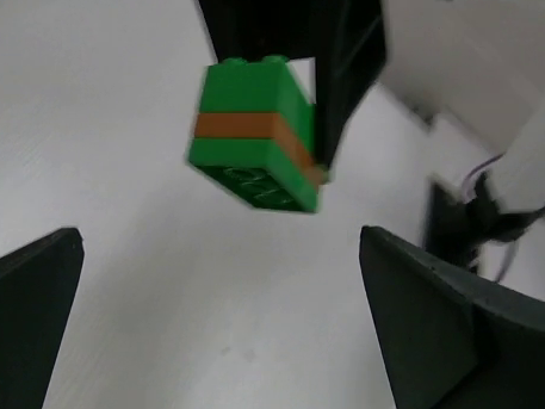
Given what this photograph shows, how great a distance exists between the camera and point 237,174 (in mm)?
164

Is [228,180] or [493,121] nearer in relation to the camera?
[228,180]

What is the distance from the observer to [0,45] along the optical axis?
0.456 metres

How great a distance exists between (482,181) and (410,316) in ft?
1.922

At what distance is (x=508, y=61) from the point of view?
2.697 ft

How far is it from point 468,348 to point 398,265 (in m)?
0.035

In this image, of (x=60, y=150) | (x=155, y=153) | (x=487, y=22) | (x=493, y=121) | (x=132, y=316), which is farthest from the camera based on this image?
(x=493, y=121)

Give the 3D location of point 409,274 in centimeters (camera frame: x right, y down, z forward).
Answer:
(3.1, 1.6, 11.1)

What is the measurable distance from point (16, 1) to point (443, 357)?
573 mm

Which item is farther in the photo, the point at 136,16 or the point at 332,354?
the point at 136,16

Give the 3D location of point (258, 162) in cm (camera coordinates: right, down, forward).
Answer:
(-0.5, -1.4, 15.1)

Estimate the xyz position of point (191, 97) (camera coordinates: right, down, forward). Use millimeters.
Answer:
(-103, -135, 578)

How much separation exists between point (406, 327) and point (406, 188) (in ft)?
2.176

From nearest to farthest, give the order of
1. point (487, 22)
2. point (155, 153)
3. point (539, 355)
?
1. point (539, 355)
2. point (155, 153)
3. point (487, 22)

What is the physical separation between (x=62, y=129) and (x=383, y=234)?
1.341 feet

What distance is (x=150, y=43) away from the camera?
0.583 metres

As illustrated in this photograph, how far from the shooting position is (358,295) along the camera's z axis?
1.905ft

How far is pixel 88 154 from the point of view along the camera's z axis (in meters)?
0.457

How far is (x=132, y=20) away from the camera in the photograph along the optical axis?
0.583 metres

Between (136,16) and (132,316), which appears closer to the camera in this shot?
(132,316)

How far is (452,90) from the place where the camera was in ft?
2.912

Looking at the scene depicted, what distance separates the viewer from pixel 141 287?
0.426 meters

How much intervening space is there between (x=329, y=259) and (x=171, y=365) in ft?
0.807
